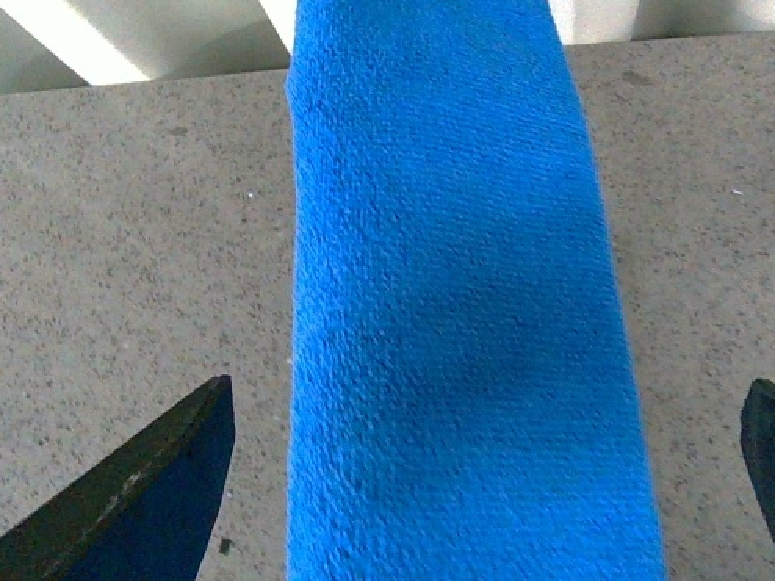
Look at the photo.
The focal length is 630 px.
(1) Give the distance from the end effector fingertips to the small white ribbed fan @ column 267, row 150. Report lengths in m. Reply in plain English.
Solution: I can't spot any small white ribbed fan.
